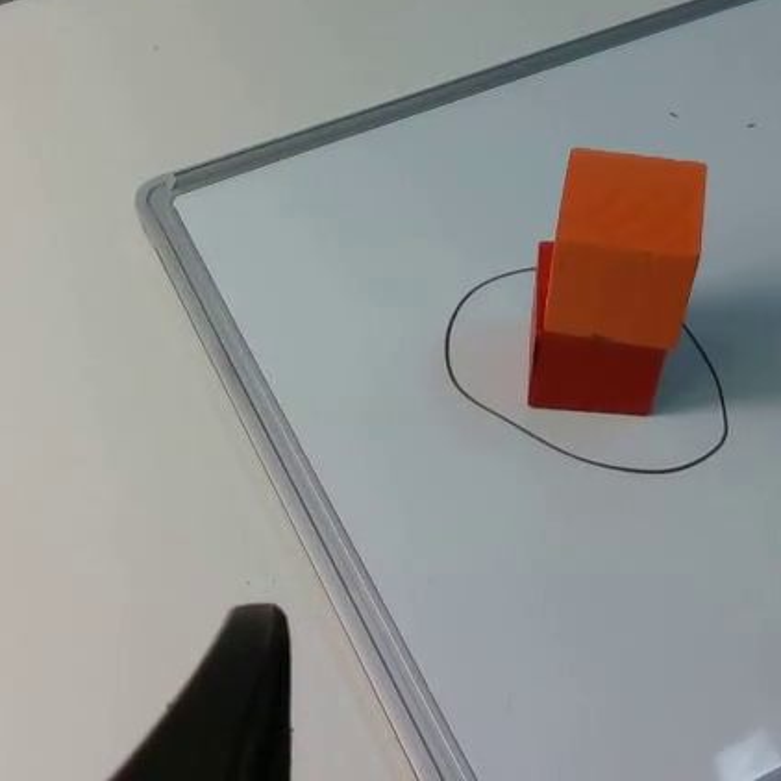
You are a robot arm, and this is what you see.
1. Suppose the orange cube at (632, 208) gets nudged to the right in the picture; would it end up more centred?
no
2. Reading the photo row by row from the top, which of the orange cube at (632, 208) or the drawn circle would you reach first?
the orange cube
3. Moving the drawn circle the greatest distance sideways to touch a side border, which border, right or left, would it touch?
left
